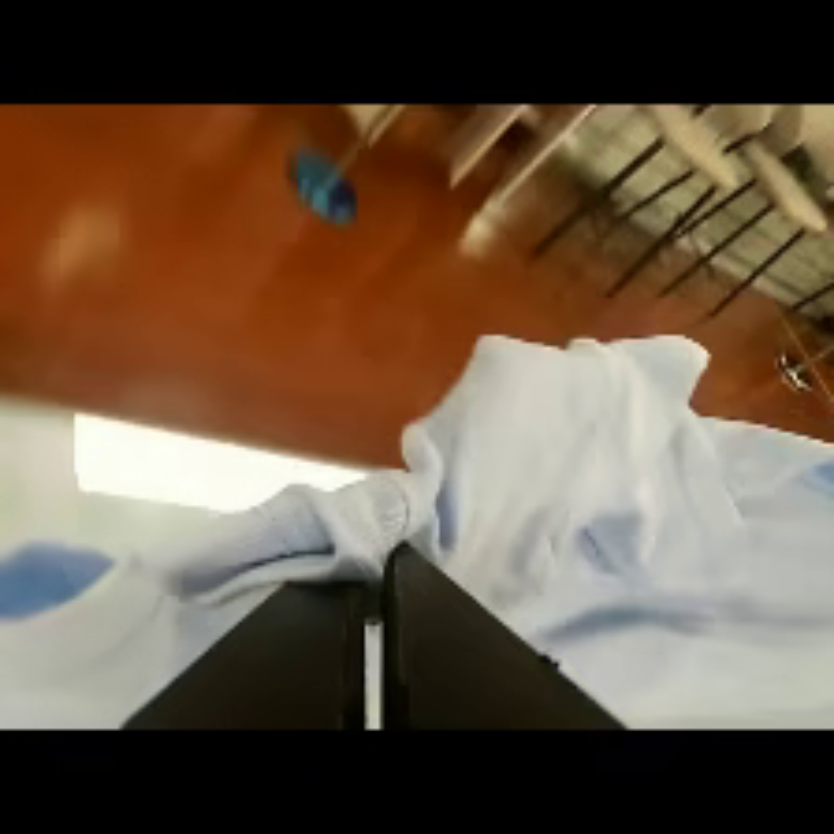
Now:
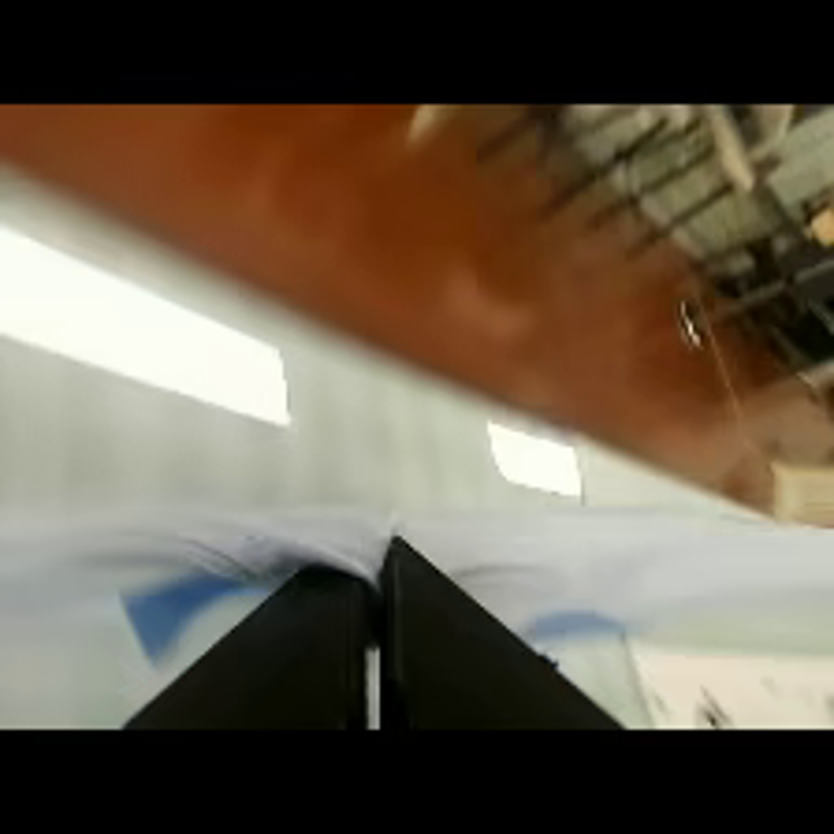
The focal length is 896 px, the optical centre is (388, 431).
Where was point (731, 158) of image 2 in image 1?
[796, 205]
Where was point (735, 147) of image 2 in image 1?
[796, 193]
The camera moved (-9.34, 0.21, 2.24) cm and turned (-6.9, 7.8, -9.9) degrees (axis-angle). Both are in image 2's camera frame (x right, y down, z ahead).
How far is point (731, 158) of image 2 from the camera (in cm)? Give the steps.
Same point in image 1: (796, 205)
Lens distortion: small
Without the rotation = (796, 205) rotated by (6.9, -7.8, 9.9) degrees = (708, 165)
Parallax in x = 708 − 731 = -23 px
Pixels from centre = 708 − 388 = 320 px
Depth = (focal length × move right − pixels from centre × move ahead) / parallax = (896 × (-9.34) − 320 × 2.24) / (-23) = (-8368.64 − 716.8) / (-23) = -9085.44 / (-23) = 395.0 cm
